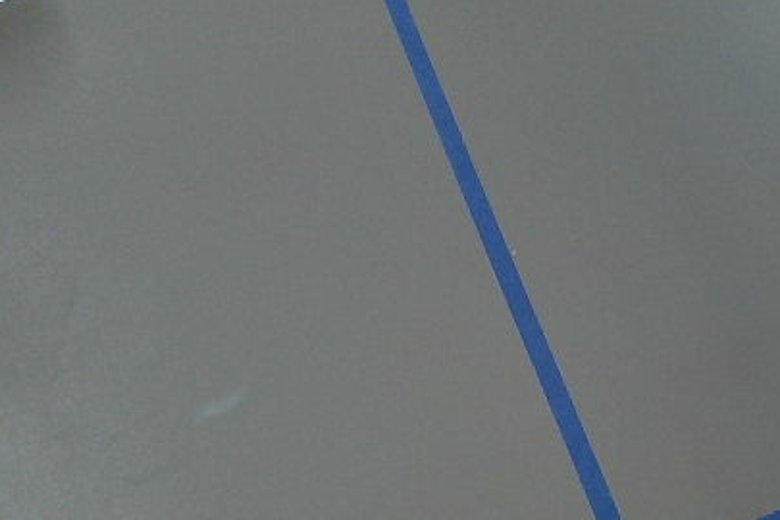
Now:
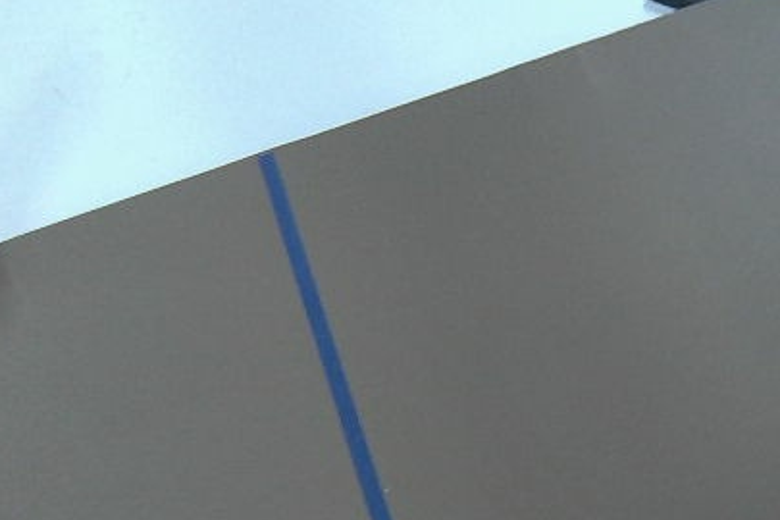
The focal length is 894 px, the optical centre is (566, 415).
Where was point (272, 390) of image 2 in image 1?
[381, 139]
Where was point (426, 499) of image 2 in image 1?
[566, 259]
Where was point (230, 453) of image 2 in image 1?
[338, 210]
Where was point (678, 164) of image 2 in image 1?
out of view
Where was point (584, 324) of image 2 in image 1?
[740, 60]
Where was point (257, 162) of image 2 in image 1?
out of view
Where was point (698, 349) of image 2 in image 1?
out of view
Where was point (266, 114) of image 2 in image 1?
out of view
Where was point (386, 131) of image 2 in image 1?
out of view
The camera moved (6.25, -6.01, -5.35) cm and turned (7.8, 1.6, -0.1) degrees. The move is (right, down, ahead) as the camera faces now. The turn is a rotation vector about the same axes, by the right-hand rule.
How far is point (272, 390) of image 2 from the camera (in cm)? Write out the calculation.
Same point in image 1: (381, 139)
Lens distortion: small
Corrected for the turn = (381, 139) rotated by (-7.8, -1.6, 0.1) degrees = (361, 266)
Shift in y = 266 - 390 = -124 px
Pixels from centre = 266 - 415 = -149 px
Depth = (focal length * move down - pixels from centre * move ahead) / shift = (894 * (-6.01) - (-149) * (-5.35)) / (-124) = (-5372.94 - 797.15) / (-124) = -6170.09 / (-124) = 49.8 cm
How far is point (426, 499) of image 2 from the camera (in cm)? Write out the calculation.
Same point in image 1: (566, 259)
Lens distortion: small
Corrected for the turn = (566, 259) rotated by (-7.8, -1.6, 0.1) degrees = (541, 382)
Shift in y = 382 - 499 = -117 px
Pixels from centre = 382 - 415 = -33 px
Depth = (focal length * move down - pixels from centre * move ahead) / shift = (894 * (-6.01) - (-33) * (-5.35)) / (-117) = (-5372.94 - 176.55) / (-117) = -5549.49 / (-117) = 47.4 cm
